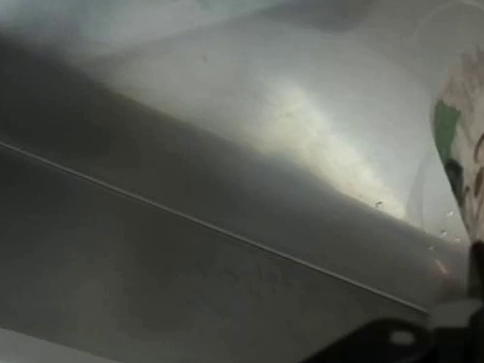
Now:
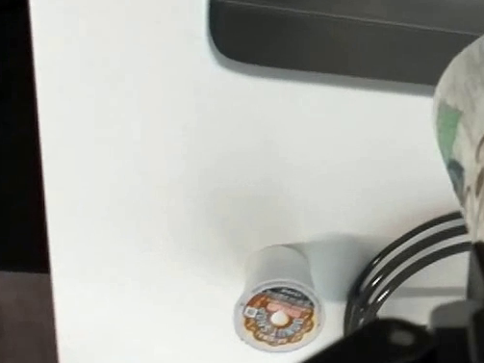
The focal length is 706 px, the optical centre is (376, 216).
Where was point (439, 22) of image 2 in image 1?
[229, 228]
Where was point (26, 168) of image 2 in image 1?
out of view
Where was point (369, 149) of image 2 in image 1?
out of view
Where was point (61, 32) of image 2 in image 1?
out of view
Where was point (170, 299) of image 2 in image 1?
out of view
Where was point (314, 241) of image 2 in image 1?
out of view
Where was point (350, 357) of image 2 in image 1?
on the gripper
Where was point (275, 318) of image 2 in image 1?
out of view
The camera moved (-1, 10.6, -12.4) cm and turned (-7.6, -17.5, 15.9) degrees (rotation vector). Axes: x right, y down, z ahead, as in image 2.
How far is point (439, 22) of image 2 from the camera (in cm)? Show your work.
Match in image 1: (229, 228)
Lens distortion: small
Without the rotation = (229, 228) rotated by (7.6, 17.5, -15.9) degrees = (440, 145)
Disparity in y = 145 - 22 = 123 px
Pixels from centre = 145 - 216 = -71 px
Depth = (focal length * move down - pixels from centre * move ahead) / disparity = (706 * 10.6 - (-71) * (-12.4)) / 123 = (7483.6 - 880.4) / 123 = 6603.2 / 123 = 53.7 cm
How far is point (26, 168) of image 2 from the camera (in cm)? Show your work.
Match in image 1: out of view, so can't triangulate
Depth ≈ 119.8 cm
